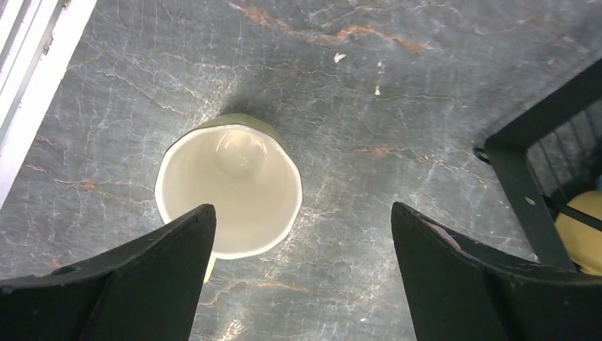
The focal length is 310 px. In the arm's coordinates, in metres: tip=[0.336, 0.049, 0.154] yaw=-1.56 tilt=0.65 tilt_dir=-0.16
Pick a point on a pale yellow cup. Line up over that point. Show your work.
Pale yellow cup: pixel (228, 168)
Spot straight below the gripper: (295, 190)
Gap right in the picture ≈ -0.051 m
Gap up in the picture ≈ -0.010 m (measured parallel to the ground, though from here the point appears above the landing spot)
Picture right, in the arm's axes = (cos(yaw), sin(yaw)) = (cos(-1.56), sin(-1.56)) = (0.011, -1.000)
Picture up, in the arm's axes = (-sin(yaw), cos(yaw)) = (1.000, 0.011)
Move = gap right × picture right + gap up × picture up = -0.051 × (0.011, -1.000) + (-0.010) × (1.000, 0.011) = (-0.011, 0.051) m
New position = tip + move = (0.336, 0.049) + (-0.011, 0.051) = (0.325, 0.100) m
Length of the move = √((-0.011)² + 0.051²) = 0.052 m
Lined up before moving (within 0.02 m)? 0.052 ≥ 0.02, so no
